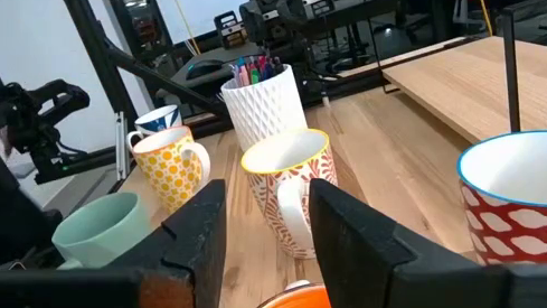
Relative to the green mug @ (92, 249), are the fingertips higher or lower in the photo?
Higher.
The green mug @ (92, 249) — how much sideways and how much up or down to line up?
0.140 metres to the left; 0.154 metres down.
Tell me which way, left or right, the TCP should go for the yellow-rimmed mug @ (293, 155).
Right.
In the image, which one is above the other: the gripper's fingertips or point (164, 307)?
The gripper's fingertips.
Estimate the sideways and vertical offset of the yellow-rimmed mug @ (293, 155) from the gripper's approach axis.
0.044 metres to the right; 0.092 metres down.
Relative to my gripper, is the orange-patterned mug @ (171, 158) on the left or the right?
Left.
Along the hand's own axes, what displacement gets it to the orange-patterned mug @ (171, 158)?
0.097 metres to the left; 0.140 metres down; 0.333 metres forward.
